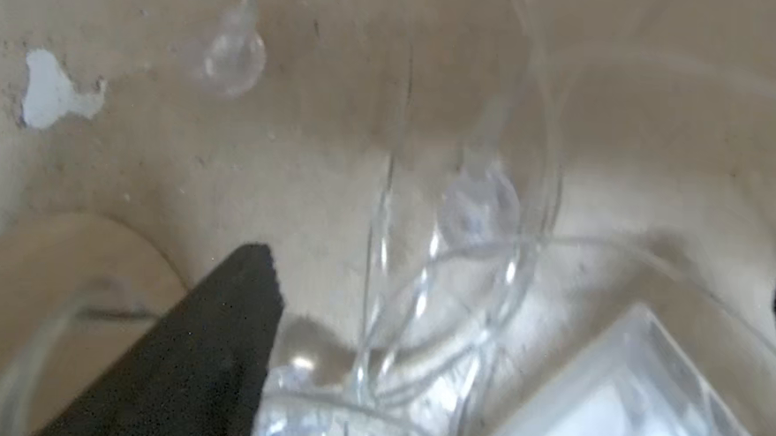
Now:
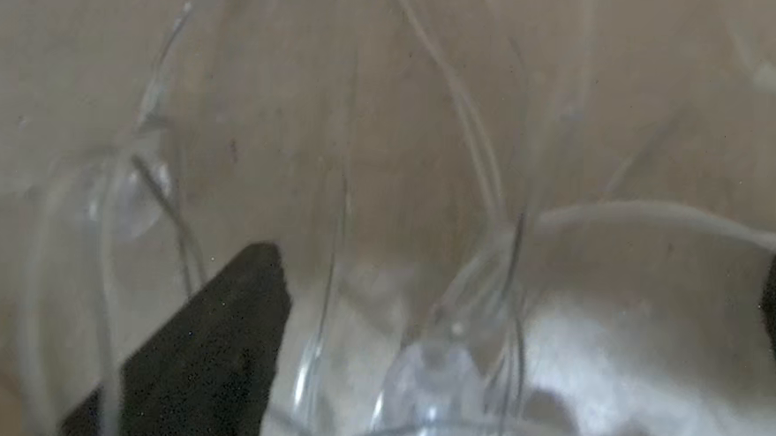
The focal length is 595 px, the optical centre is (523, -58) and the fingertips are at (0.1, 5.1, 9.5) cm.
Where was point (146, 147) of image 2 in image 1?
[248, 19]
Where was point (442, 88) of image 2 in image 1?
out of view
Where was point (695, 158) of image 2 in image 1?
[696, 10]
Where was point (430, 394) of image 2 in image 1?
[474, 203]
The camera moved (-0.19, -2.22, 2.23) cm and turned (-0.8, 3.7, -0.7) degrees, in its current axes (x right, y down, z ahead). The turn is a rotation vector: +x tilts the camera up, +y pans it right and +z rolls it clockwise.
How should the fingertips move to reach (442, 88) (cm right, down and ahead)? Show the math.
In image 1: out of view, so can't triangulate
Depth ≈ 11.0 cm
Right of the camera ≈ -1.5 cm
Down from the camera ≈ 2.5 cm
Offset = (right, down, depth) - fingertips = (-1.5, 2.5, 11.0) - (0.1, 5.1, 9.5) = (-1.6, -2.6, 1.5) cm
Would closing now pinch that exact spot? no
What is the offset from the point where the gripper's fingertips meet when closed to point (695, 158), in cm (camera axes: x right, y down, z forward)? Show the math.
In image 1: (696, 10)
Lens distortion: small
Without the rotation = (696, 10) rotated by (0.8, -3.7, 0.7) degrees = (654, 2)
Shift in y = 2 - 158 = -156 px
Pixels from centre = 2 - (-58) = 60 px
Depth = (focal length × move down - pixels from centre × move ahead) / shift = (595 × (-2.22) - 60 × 2.23) / (-156) = (-1320.9 - 133.8) / (-156) = -1454.7 / (-156) = 9.3 cm
Right of the camera ≈ 2.7 cm
Down from the camera ≈ 3.2 cm
Offset = (right, down, depth) - fingertips = (2.7, 3.2, 9.3) - (0.1, 5.1, 9.5) = (2.6, -1.9, -0.2) cm
Would closing now pinch that exact spot? no
